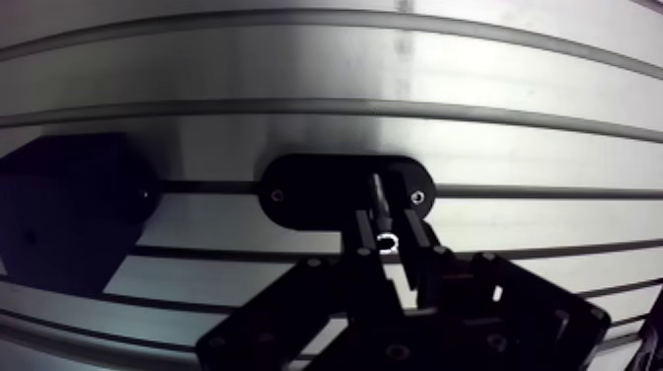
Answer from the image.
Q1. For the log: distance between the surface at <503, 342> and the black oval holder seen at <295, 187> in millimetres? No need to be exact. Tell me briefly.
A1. Close to 153 millimeters.

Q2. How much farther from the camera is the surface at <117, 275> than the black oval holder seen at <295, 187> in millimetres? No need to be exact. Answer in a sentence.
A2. That's about 42 millimeters.

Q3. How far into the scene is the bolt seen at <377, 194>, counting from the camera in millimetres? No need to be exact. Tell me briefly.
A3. Close to 195 millimeters.

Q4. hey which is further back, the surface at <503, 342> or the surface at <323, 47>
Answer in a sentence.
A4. I think the surface at <323, 47>.

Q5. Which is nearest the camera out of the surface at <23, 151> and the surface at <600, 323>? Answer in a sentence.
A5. The surface at <600, 323> sits closer.

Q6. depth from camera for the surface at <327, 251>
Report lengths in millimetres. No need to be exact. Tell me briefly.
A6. Around 246 millimeters.

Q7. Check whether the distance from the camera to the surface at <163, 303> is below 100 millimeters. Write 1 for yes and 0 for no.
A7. 0

